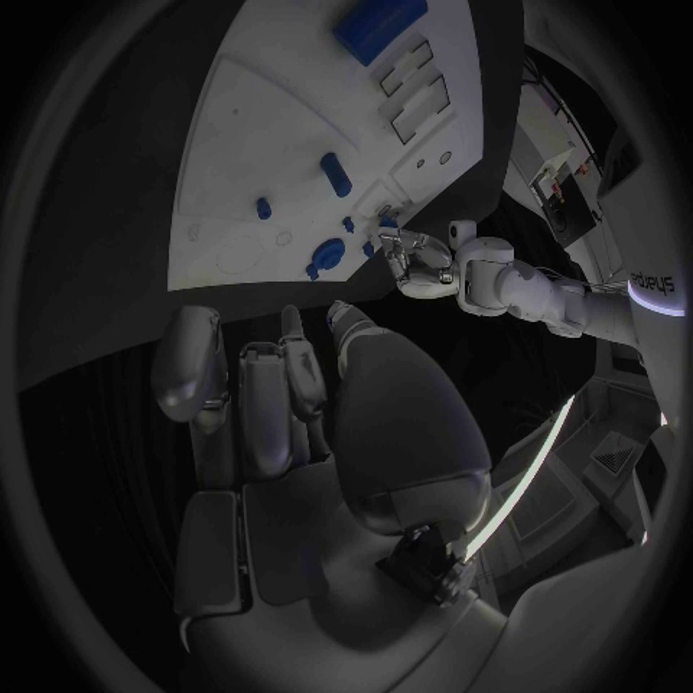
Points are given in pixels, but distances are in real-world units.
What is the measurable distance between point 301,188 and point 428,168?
0.643 feet

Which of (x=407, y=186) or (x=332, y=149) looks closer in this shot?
(x=332, y=149)

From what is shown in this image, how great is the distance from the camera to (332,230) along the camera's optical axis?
0.282 m

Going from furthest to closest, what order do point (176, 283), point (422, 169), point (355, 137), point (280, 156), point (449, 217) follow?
point (449, 217)
point (422, 169)
point (176, 283)
point (355, 137)
point (280, 156)

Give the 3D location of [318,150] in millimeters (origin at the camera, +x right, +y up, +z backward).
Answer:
(-21, 142, -141)

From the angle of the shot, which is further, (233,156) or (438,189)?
(438,189)

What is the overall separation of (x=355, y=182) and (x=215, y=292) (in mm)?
237

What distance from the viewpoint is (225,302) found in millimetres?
293

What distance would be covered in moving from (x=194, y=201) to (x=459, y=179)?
428 millimetres

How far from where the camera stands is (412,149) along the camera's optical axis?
0.189m

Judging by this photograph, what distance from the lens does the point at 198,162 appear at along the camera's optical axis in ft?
0.306

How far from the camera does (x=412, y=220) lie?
0.362m

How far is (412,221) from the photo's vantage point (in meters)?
0.369

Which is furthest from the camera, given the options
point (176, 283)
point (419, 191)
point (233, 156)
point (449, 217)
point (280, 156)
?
point (449, 217)

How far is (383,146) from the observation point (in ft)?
0.572

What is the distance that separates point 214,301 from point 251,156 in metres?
0.214

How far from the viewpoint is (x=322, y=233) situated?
275 mm

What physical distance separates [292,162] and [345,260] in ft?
0.854

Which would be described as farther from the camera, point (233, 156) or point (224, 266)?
point (224, 266)

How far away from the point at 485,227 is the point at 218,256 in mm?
1410

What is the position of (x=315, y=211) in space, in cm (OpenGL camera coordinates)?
(-3.2, 13.0, -21.0)

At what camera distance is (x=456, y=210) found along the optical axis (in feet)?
1.311

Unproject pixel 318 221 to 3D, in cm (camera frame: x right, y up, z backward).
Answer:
(-3.3, 14.0, -24.7)
